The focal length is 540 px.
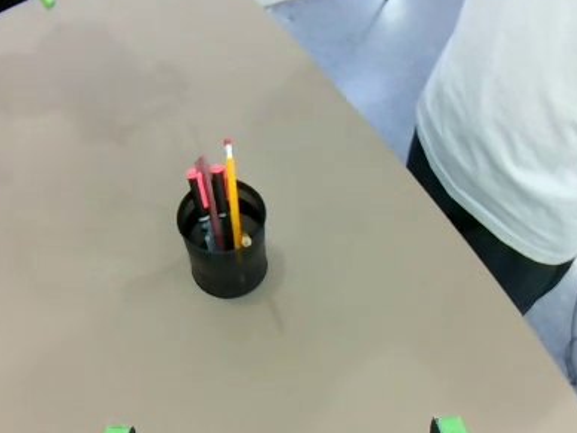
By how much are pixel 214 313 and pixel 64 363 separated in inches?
6.56

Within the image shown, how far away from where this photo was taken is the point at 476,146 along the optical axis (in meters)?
0.698

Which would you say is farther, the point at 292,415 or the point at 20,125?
the point at 20,125

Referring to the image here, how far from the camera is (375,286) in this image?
0.564 meters

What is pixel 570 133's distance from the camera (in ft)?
1.868

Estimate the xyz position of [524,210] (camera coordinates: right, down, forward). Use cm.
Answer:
(31.7, -1.4, 68.3)

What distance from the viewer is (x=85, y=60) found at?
2.503ft

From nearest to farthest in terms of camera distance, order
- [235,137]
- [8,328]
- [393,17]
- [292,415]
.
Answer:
[292,415], [8,328], [235,137], [393,17]

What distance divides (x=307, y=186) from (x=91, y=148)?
28.2 centimetres

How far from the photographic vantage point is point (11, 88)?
734mm

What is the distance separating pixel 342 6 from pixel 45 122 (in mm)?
2001

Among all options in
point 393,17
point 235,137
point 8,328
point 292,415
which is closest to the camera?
point 292,415

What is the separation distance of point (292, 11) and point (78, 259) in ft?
6.774

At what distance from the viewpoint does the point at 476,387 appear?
1.653ft

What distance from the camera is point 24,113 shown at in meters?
0.703

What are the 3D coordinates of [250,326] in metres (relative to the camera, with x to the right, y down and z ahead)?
(-0.038, 0.111, 0.537)

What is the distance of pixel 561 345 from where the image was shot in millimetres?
1506

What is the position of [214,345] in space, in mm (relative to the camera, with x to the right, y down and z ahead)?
(-74, 128, 525)

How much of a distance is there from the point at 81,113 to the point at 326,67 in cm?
158.4

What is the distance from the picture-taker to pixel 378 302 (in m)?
0.554

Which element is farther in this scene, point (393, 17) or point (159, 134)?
point (393, 17)

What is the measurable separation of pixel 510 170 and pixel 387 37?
1.780 m

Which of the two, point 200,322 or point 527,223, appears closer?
point 200,322
